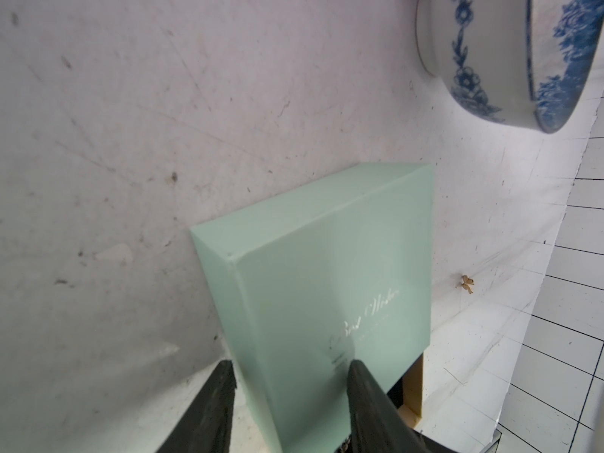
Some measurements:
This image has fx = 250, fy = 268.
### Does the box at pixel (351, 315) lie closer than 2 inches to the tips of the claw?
Yep.

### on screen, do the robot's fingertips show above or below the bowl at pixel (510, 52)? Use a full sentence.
In the frame, the robot's fingertips are below the bowl at pixel (510, 52).

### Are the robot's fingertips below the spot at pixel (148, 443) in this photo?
Nope.

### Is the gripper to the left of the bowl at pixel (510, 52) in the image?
Yep.

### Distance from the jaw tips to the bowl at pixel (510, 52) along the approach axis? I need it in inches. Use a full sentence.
The forward distance from the fingertips along the gripper's pointing direction to the bowl at pixel (510, 52) is 1.7 inches.

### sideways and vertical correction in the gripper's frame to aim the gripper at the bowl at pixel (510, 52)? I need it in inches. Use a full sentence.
The in-plane displacement from the gripper axis to the bowl at pixel (510, 52) amounts to 3.2 inches to the right and 3.9 inches up.

